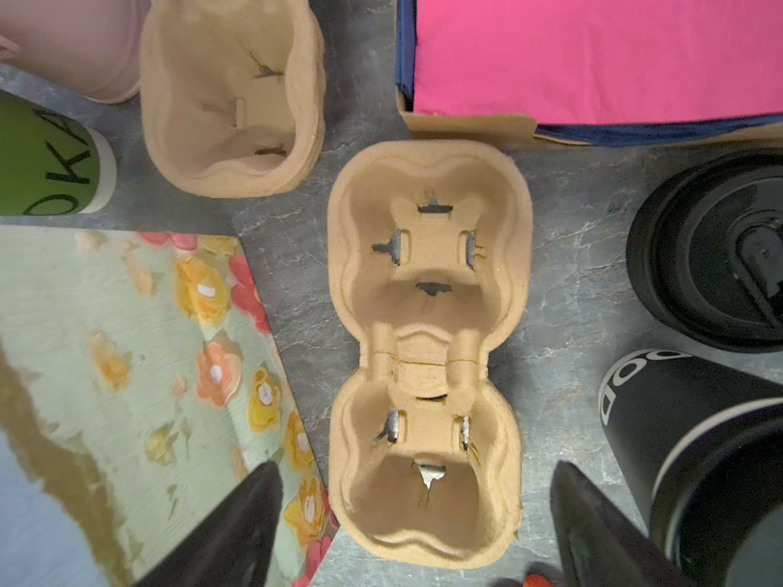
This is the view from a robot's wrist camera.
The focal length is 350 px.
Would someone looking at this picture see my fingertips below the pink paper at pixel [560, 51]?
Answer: yes
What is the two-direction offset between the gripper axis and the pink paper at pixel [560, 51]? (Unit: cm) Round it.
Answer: right by 7 cm and up by 10 cm
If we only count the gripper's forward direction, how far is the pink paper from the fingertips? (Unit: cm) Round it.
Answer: 12 cm
